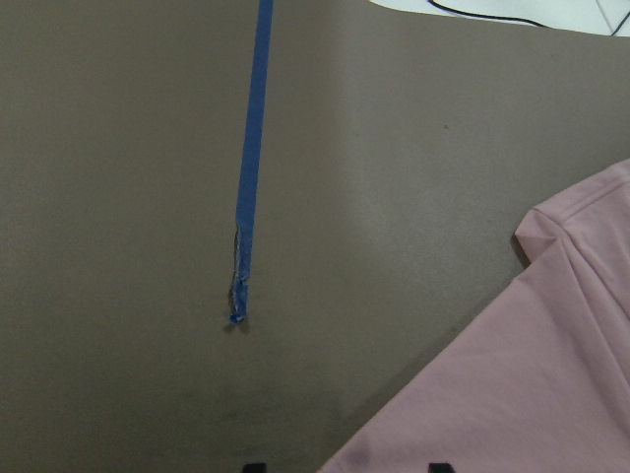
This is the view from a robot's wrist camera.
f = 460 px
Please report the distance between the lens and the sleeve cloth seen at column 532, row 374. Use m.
About 0.215m from the camera.
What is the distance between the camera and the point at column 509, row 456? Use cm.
Maybe 19.6cm.
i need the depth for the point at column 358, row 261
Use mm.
It's about 236mm away.
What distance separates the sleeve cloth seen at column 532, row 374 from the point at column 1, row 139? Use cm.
About 30.0cm, straight-line.
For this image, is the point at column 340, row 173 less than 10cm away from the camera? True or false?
False.
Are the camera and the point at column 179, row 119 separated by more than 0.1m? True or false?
True.
